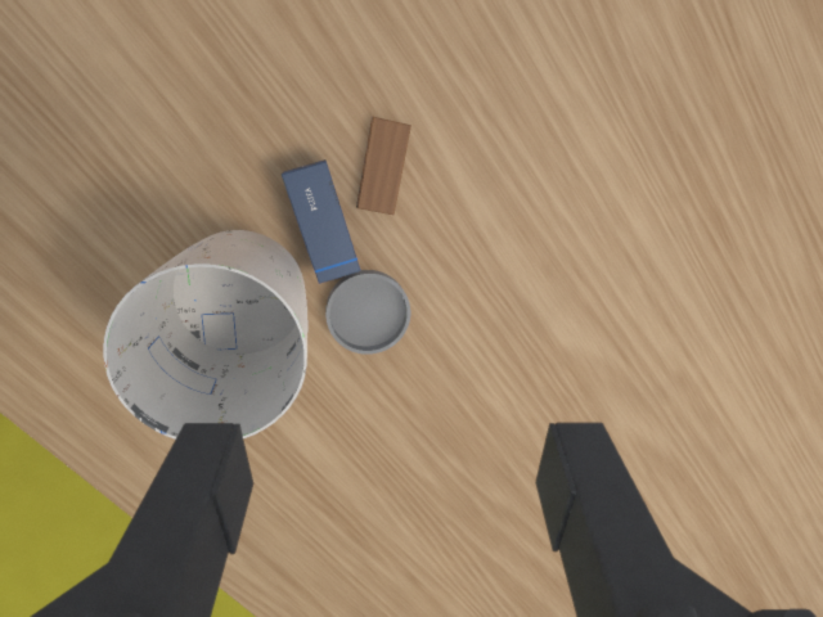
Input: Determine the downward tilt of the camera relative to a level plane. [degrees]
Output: approx. 70 degrees
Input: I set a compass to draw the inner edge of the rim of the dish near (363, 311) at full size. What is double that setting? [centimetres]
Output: approx. 5 centimeters
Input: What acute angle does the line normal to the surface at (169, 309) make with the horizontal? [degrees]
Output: approx. 3 degrees
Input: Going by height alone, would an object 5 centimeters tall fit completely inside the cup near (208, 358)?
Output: yes
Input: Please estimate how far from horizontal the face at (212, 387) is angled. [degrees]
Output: approx. 89 degrees
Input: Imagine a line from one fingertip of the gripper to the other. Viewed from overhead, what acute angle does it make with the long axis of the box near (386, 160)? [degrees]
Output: approx. 79 degrees
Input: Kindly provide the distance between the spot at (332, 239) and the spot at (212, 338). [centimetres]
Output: approx. 10 centimeters
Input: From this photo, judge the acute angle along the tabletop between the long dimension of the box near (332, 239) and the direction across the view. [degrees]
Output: approx. 75 degrees
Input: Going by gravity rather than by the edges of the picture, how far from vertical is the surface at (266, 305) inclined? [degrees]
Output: approx. 90 degrees
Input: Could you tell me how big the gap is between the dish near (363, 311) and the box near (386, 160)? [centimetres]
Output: approx. 4 centimeters
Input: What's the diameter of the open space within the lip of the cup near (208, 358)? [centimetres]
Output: approx. 8 centimeters
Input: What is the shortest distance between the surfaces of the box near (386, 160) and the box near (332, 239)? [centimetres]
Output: approx. 1 centimeter
